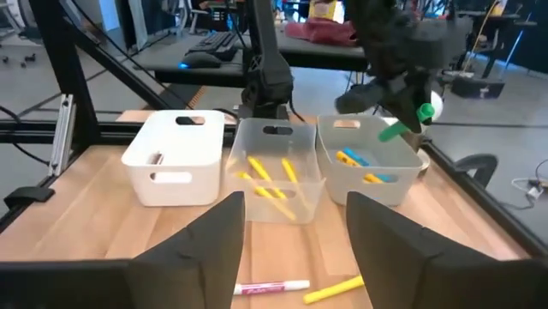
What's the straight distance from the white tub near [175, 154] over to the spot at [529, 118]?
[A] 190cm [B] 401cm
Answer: [B]
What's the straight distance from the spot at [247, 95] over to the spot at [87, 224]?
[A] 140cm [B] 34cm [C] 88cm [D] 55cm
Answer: [B]
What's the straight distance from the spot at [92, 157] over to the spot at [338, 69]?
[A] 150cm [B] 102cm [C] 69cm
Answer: [C]
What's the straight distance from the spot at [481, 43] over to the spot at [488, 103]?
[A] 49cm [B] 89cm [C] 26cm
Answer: [B]
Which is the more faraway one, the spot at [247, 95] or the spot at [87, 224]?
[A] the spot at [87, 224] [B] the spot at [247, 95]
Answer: [B]
